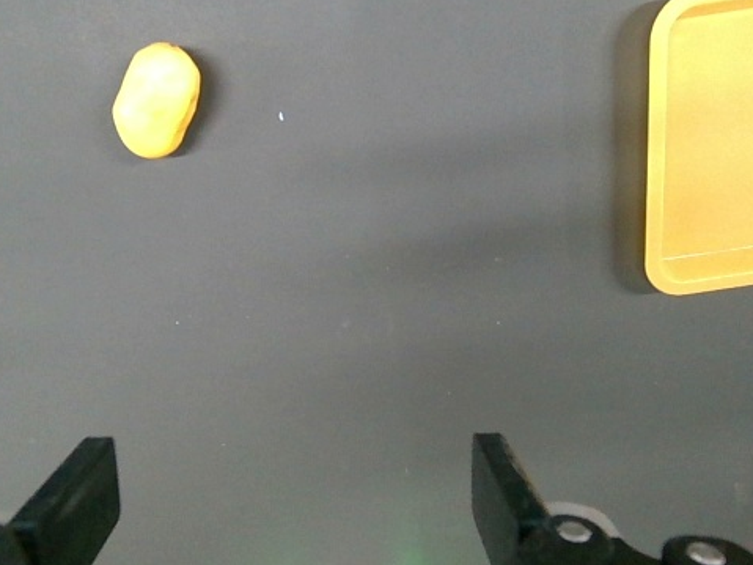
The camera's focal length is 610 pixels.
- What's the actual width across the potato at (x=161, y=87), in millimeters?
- 57 mm
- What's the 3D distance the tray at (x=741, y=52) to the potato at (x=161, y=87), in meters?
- 0.477 m
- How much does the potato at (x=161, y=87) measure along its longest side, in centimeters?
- 9.1 cm
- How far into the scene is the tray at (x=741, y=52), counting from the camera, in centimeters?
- 50.7 cm
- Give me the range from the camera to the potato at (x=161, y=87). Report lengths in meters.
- 0.460 m
